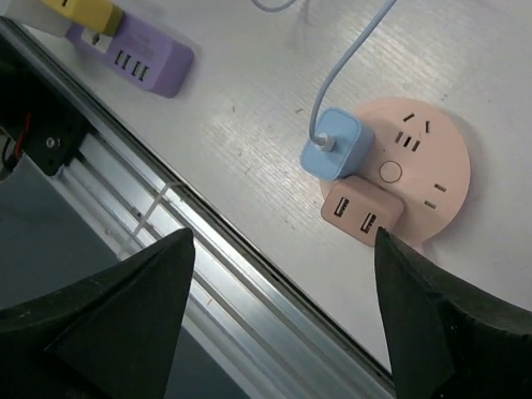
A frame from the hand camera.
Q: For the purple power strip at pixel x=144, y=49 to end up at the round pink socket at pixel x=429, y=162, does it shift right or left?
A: Right.
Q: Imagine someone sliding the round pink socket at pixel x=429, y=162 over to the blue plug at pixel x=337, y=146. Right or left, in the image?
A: Left.
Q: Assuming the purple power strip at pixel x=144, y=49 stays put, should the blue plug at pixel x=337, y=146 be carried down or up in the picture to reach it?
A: Up.
